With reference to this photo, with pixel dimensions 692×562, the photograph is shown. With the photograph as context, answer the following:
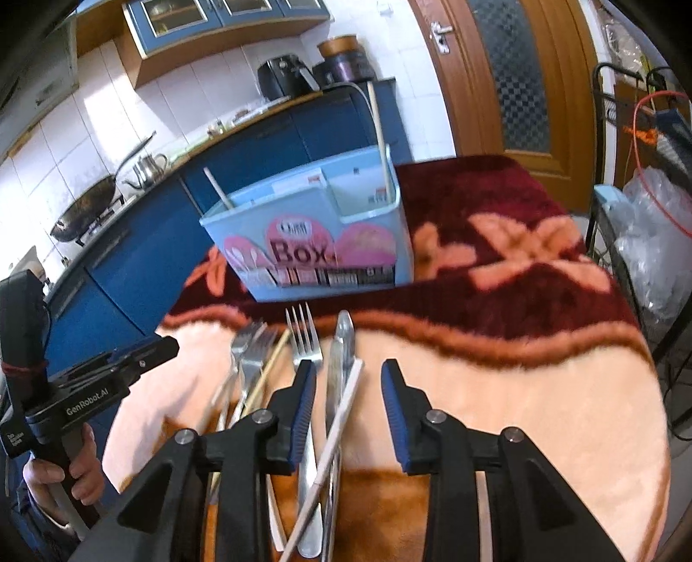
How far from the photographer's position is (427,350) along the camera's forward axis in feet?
0.60

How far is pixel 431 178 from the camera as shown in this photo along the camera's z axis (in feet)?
1.22

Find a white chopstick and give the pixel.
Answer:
(342,415)

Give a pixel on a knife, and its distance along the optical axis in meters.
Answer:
[342, 350], 0.205 meters

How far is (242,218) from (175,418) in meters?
0.21

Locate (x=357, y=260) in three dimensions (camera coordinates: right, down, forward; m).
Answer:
(0.009, -0.034, 0.226)

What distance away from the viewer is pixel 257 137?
2.406 ft

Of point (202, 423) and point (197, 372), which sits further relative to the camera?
point (197, 372)

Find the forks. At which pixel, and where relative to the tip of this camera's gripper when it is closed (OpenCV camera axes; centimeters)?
(305,342), offset (-3.6, -0.1, 9.0)

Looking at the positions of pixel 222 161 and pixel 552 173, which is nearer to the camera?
pixel 222 161

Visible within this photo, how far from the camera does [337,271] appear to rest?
23.8 cm

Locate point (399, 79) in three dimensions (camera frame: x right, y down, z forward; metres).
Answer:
(0.293, -1.227, 1.075)

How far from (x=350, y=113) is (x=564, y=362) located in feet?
4.09

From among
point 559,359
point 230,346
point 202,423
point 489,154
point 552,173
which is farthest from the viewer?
point 552,173

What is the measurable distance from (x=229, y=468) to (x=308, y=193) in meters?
0.18

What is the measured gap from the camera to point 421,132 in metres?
1.28

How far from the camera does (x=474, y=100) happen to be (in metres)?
0.89

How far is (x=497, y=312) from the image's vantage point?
0.591 ft

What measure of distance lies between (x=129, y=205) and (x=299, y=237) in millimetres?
635

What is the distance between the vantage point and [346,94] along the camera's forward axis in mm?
933
